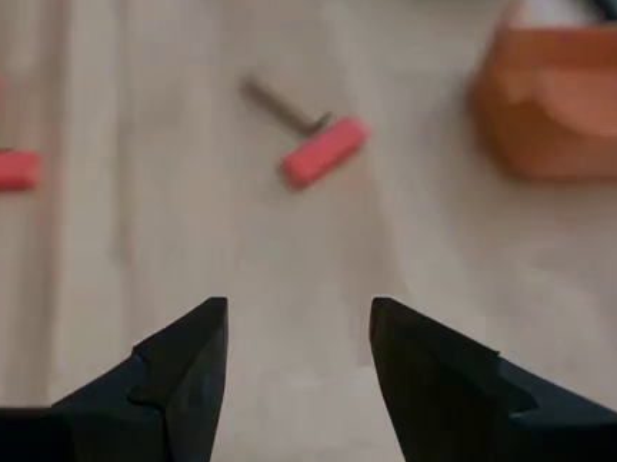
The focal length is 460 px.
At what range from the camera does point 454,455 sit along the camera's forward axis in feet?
0.24

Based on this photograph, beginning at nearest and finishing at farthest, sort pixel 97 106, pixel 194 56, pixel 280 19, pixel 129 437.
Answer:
pixel 129 437 → pixel 97 106 → pixel 194 56 → pixel 280 19

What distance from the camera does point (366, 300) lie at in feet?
1.05

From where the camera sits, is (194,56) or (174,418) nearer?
(174,418)

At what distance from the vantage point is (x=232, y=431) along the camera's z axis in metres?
0.26

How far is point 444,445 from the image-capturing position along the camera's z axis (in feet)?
0.25

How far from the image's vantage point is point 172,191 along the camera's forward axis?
0.33m

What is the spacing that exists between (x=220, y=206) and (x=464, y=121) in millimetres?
231

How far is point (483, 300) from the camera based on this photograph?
340mm

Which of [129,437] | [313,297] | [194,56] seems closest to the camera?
[129,437]

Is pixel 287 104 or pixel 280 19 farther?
pixel 280 19

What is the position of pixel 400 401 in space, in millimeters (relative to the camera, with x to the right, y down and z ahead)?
(18, 33, 91)

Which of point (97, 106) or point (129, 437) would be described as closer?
point (129, 437)

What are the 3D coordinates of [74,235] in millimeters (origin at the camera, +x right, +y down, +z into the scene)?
(-157, 3, 295)

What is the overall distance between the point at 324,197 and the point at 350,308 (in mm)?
87

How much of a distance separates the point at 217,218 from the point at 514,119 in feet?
0.78

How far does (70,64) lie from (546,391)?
403 millimetres

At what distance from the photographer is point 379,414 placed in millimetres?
287

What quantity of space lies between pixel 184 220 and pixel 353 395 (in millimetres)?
161

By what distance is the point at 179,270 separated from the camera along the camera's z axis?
0.30 meters

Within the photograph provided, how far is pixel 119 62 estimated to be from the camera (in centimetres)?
37.0

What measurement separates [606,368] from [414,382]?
317 millimetres

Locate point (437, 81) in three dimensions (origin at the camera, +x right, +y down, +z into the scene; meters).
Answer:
(0.116, -0.136, 0.434)
